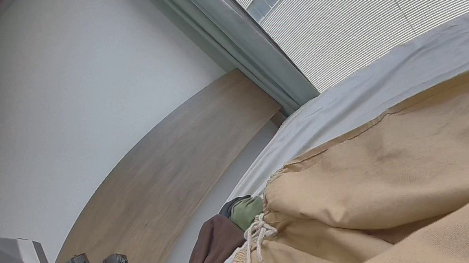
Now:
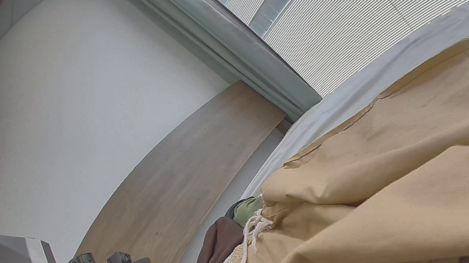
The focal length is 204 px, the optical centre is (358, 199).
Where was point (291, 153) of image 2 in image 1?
[290, 152]
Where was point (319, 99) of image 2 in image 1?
[316, 94]
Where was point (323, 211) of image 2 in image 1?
[339, 234]
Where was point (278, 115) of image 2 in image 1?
[273, 107]
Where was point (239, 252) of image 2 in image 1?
[241, 257]
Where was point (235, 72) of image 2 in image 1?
[232, 59]
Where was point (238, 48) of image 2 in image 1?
[236, 36]
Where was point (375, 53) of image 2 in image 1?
[377, 52]
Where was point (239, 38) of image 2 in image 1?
[238, 25]
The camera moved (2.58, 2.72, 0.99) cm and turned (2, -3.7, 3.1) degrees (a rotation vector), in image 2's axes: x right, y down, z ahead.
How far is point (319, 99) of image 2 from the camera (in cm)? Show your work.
Match in image 1: (316, 94)
Lens distortion: too large to triangulate
Estimated depth ≈ 115.3 cm
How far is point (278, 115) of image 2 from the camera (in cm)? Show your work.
Match in image 1: (273, 107)
Lens distortion: too large to triangulate
Estimated depth ≈ 119.1 cm
